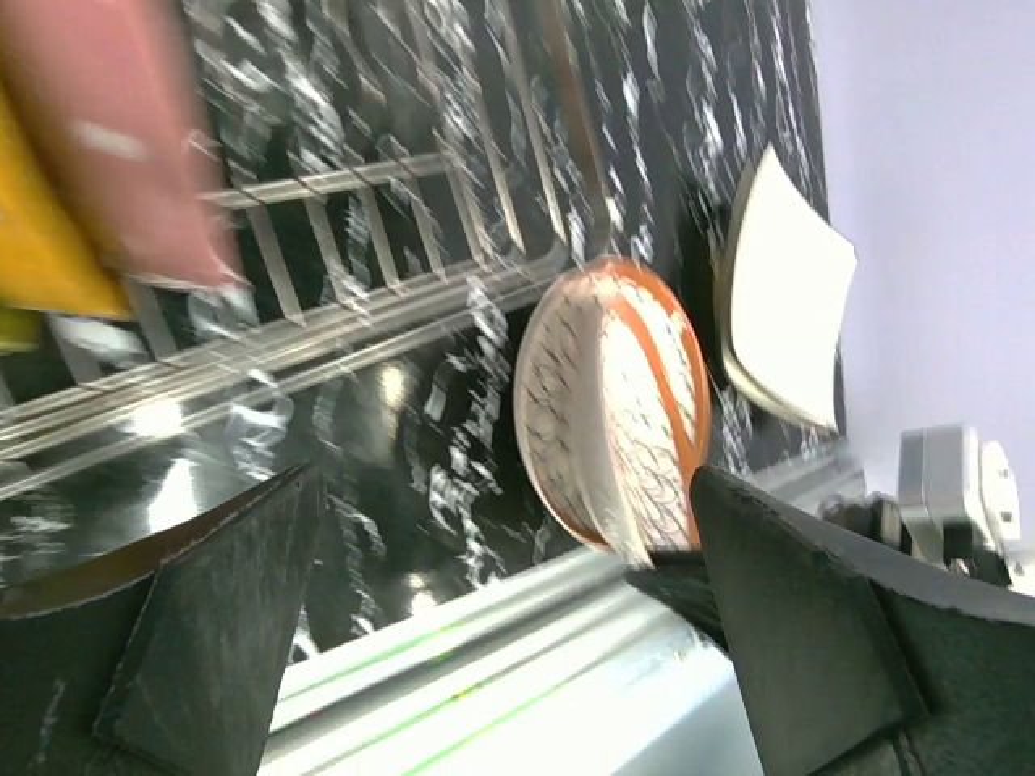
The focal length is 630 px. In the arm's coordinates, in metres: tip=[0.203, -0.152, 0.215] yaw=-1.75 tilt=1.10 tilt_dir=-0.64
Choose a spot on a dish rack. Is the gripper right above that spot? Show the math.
Dish rack: pixel (88, 424)
Going straight down, the gripper lands at: (228, 448)
Offset right in the picture ~ -0.058 m
Offset up in the picture ~ 0.011 m
Picture right, in the arm's axes = (cos(yaw), sin(yaw)) = (cos(-1.75), sin(-1.75)) = (-0.178, -0.984)
Picture up, in the arm's axes = (-sin(yaw), cos(yaw)) = (0.984, -0.178)
Move = offset right * picture right + offset up * picture up = -0.058 * (-0.178, -0.984) + 0.011 * (0.984, -0.178) = (0.021, 0.055) m
New position = tip + move = (0.203, -0.152) + (0.021, 0.055) = (0.224, -0.097) m
Distance to move = sqrt(0.021**2 + 0.055**2) = 0.059 m
Lined up (within 0.02 m)? 0.059 >= 0.02, so no
